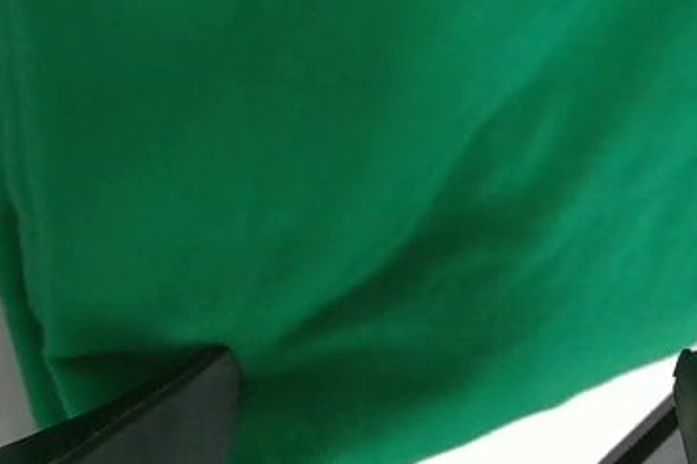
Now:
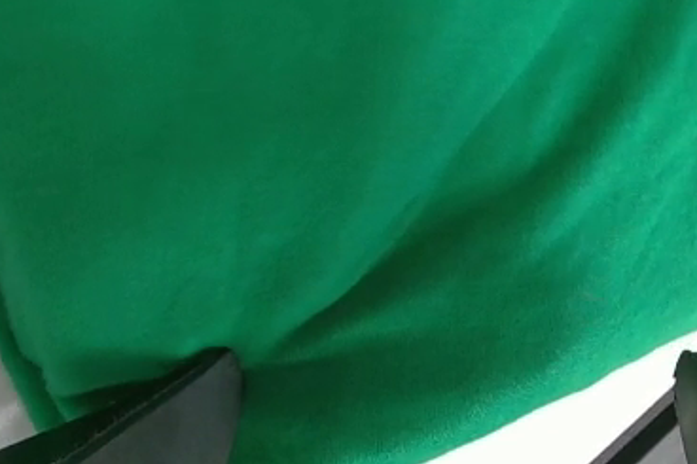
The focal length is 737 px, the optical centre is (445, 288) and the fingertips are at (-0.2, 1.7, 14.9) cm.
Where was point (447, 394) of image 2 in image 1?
[435, 403]
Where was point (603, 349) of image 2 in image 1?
[576, 368]
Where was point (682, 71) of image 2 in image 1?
[659, 112]
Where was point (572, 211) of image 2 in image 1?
[558, 231]
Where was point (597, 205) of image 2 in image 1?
[580, 229]
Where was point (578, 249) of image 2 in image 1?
[561, 269]
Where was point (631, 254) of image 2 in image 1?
[607, 280]
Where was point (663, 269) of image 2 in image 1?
[633, 298]
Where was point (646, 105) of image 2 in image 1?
[628, 139]
